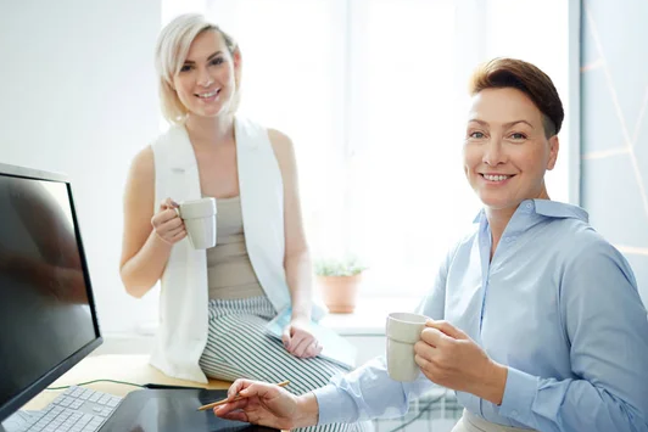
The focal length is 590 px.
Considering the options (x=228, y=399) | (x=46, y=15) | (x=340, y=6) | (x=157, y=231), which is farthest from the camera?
(x=340, y=6)

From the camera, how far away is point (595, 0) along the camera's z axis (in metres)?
1.96

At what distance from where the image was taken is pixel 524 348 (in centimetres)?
103

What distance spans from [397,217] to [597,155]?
1116mm

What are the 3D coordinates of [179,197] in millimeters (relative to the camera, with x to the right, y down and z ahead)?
(-414, -52, 1710)

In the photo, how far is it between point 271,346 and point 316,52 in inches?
66.0

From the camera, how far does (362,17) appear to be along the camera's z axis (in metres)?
2.79

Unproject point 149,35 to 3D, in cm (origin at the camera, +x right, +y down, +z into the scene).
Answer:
(-68, -70, 233)

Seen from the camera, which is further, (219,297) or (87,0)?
(87,0)

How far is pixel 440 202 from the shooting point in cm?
291

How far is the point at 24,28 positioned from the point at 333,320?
165 cm

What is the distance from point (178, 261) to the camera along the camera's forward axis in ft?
5.58

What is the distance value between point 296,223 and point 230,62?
53 centimetres

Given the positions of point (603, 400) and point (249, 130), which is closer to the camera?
point (603, 400)

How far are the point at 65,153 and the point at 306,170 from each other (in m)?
1.06

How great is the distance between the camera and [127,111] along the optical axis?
2337 mm

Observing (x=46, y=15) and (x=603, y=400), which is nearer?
(x=603, y=400)

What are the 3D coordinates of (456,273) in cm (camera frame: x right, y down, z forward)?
(28, 12, 125)

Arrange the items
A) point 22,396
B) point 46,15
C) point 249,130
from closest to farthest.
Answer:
1. point 22,396
2. point 249,130
3. point 46,15

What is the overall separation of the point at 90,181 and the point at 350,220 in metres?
1.17

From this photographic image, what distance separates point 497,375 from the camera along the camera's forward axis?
3.07 ft

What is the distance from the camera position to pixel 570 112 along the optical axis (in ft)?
6.68

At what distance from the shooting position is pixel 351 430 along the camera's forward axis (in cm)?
148
